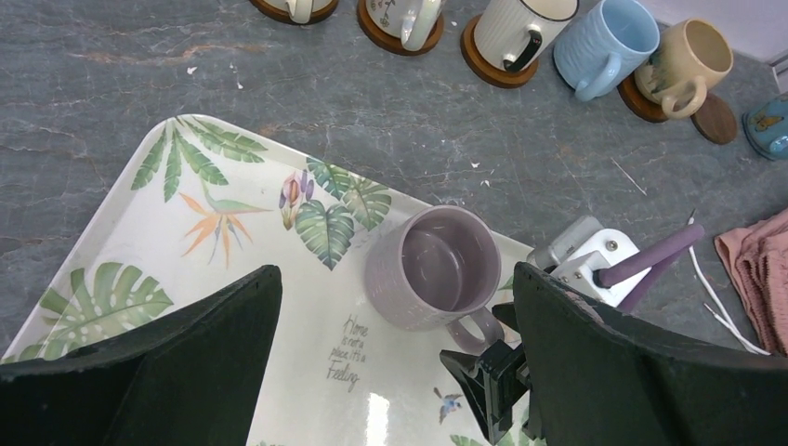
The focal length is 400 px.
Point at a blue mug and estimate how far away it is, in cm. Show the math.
Position in the image: (764, 121)
Endpoints: (765, 104), (765, 156)
Size in the image = 156 - 104 = 52 px
True size ≈ 8.1 cm
Depth = focal length · true size / size in the image = 400 · 8.1 / 52 = 62.3 cm
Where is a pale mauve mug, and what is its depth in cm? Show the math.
Position in the image: (433, 260)
Endpoints: (365, 282), (499, 278)
Size in the image = √((499 - 365)² + (282 - 278)²) = 134 px
True size ≈ 12.1 cm
Depth = focal length · true size / size in the image = 400 · 12.1 / 134 = 36.1 cm
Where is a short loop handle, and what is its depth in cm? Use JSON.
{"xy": [685, 111], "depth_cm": 50.6}
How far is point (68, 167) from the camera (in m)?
0.339
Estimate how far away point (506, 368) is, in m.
0.227
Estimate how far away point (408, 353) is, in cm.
37.2
